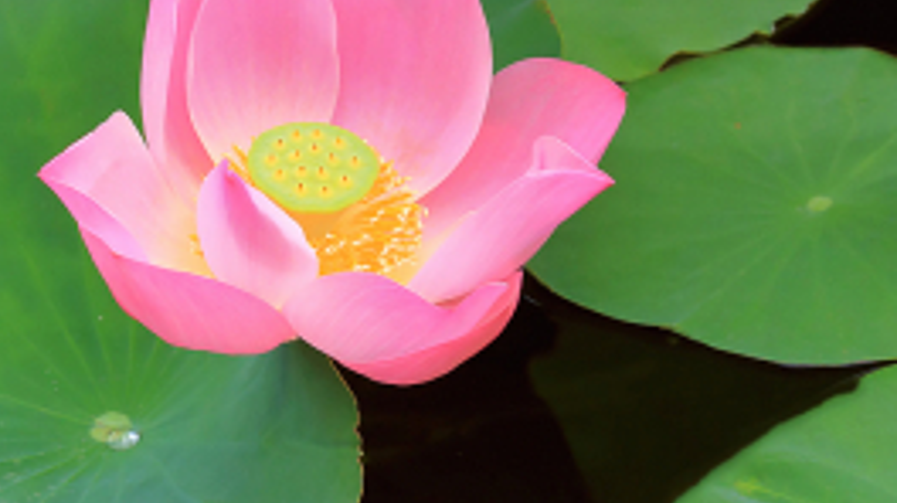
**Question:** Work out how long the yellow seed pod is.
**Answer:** 4.2 cm

